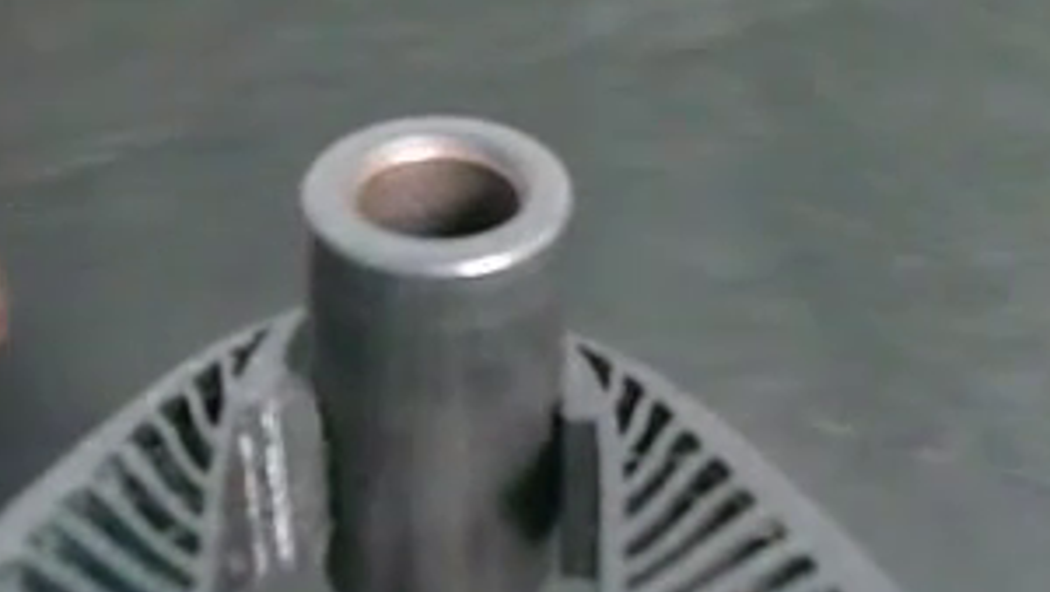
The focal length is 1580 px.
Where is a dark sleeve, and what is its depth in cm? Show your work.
Pixel: (432, 288)
Edge pixels: (309, 374), (561, 374)
Size in pixels = 561 - 309 = 252 px
Actual size ≈ 2.0 cm
Depth = focal length × actual size / size in pixels = 1580 × 2.0 / 252 = 12.5 cm
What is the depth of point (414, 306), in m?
0.115
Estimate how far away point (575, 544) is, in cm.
12.6
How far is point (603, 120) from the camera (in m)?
0.276
